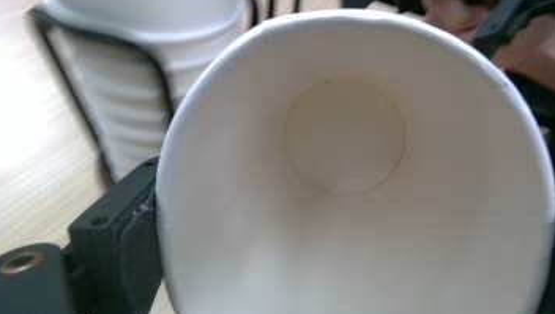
At what distance from the camera does the single white paper cup at (352, 179) appear? Roughly is fine. Use a full sentence.
Answer: By my estimate, the single white paper cup at (352, 179) is 126 mm from the camera.
Please determine how far apart the single white paper cup at (352, 179) and the spot at (85, 7) are. Roughly is fine. Use a full sentence.
Answer: Going straight from the single white paper cup at (352, 179) to the spot at (85, 7) covers 124 mm.
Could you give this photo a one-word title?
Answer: Cup
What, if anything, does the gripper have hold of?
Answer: A white paper cup
Estimate the camera's range to the spot at (297, 136). Roughly is fine. Use a full sentence.
Answer: The camera sees the spot at (297, 136) at a depth of 120 mm.
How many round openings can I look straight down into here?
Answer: There is one round opening facing the camera.
